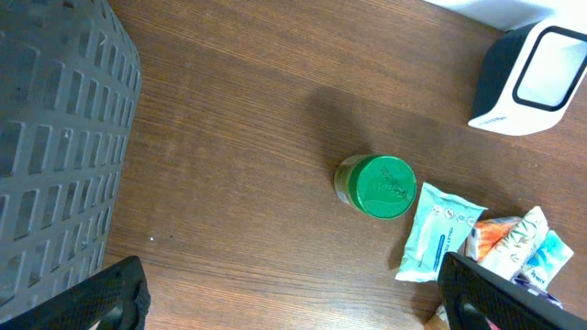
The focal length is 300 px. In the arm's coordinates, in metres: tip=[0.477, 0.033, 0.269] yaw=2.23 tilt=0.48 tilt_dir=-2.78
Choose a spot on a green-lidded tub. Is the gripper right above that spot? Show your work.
Green-lidded tub: pixel (373, 177)
Where the gripper would land: (259, 192)
Offset right in the picture ≈ 0.110 m
Offset up in the picture ≈ 0.022 m
Picture right, in the arm's axes = (cos(yaw), sin(yaw)) = (cos(2.23), sin(2.23)) = (-0.612, 0.790)
Picture up, in the arm's axes = (-sin(yaw), cos(yaw)) = (-0.790, -0.612)
Move = offset right × picture right + offset up × picture up = 0.110 × (-0.612, 0.790) + 0.022 × (-0.790, -0.612) = (-0.085, 0.073) m
Target = tip + move = (0.477, 0.033) + (-0.085, 0.073) = (0.392, 0.106) m
Distance to move = √((-0.085)² + 0.073²) = 0.112 m
Lined up (within 0.02 m)? 0.112 ≥ 0.02, so no
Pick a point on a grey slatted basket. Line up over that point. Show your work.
Grey slatted basket: pixel (70, 62)
Where the gripper would land: (259, 192)
Offset right in the picture ≈ -0.121 m
Offset up in the picture ≈ 0.094 m
Picture right, in the arm's axes = (cos(yaw), sin(yaw)) = (cos(2.23), sin(2.23)) = (-0.612, 0.790)
Picture up, in the arm's axes = (-sin(yaw), cos(yaw)) = (-0.790, -0.612)
Move = offset right × picture right + offset up × picture up = -0.121 × (-0.612, 0.790) + 0.094 × (-0.790, -0.612) = (0.000, -0.153) m
Target = tip + move = (0.477, 0.033) + (0.000, -0.153) = (0.477, -0.120) m
Distance to move = √(0.000² + (-0.153)²) = 0.153 m
Lined up to begin with (within 0.02 m)? 0.153 ≥ 0.02, so no
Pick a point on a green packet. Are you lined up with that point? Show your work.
Green packet: pixel (447, 214)
Where the gripper would land: (259, 192)
Offset right in the picture ≈ 0.235 m
Offset up in the picture ≈ -0.026 m
Picture right, in the arm's axes = (cos(yaw), sin(yaw)) = (cos(2.23), sin(2.23)) = (-0.612, 0.790)
Picture up, in the arm's axes = (-sin(yaw), cos(yaw)) = (-0.790, -0.612)
Move = offset right × picture right + offset up × picture up = 0.235 × (-0.612, 0.790) + (-0.026) × (-0.790, -0.612) = (-0.123, 0.202) m
Target = tip + move = (0.477, 0.033) + (-0.123, 0.202) = (0.354, 0.235) m
Distance to move = √((-0.123)² + 0.202²) = 0.237 m
Lined up (within 0.02 m)? 0.237 ≥ 0.02, so no
